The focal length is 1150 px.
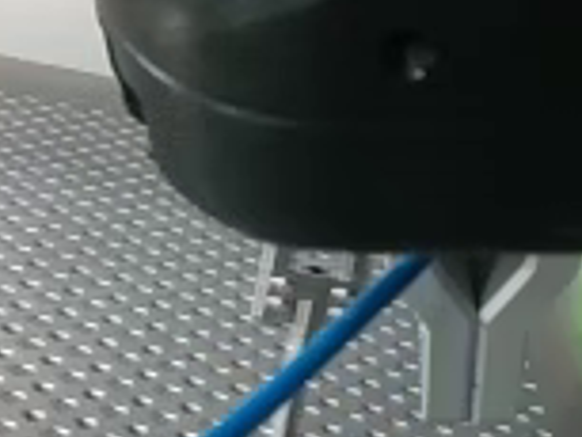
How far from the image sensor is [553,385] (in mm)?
555

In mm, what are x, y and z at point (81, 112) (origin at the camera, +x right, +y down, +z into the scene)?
(-130, -65, 746)

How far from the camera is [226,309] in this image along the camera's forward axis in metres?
0.566

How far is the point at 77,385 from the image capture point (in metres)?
0.485

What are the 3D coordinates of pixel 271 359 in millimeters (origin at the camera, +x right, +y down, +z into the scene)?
(-9, 65, 532)

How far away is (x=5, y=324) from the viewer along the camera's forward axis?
51.7cm

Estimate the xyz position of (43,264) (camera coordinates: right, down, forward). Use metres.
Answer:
(-0.119, 0.023, 0.571)

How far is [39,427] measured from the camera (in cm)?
45.6

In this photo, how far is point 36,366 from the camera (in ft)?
1.616

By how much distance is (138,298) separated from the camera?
560 millimetres

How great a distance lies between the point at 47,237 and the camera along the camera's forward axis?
1.951 ft

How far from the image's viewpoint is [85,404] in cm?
47.5
